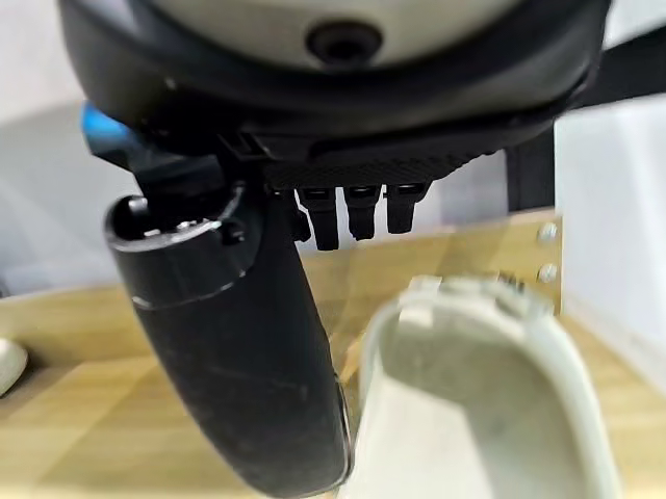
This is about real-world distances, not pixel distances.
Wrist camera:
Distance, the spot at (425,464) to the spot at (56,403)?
~33.2 centimeters
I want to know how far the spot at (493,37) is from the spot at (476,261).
~21.9 centimeters
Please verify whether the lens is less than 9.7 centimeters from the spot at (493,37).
yes
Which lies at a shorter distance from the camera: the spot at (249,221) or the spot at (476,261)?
the spot at (249,221)
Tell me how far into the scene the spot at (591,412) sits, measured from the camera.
~13.2 centimeters
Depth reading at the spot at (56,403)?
~29.1 centimeters
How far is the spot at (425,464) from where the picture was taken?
~14.3 centimeters
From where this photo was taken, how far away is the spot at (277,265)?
~6.5 centimeters
